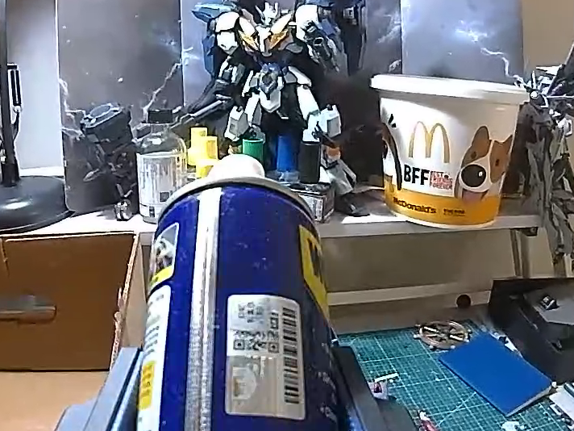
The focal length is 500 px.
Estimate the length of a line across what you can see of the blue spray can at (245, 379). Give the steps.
True size ≈ 3.8 cm
Endpoints: (140, 375), (335, 383)
Apparent size = sqrt((335 - 140)^2 + (383 - 375)^2) = 195 px
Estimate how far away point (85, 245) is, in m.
0.447
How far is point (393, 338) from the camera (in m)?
0.546
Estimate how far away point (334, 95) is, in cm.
51.4
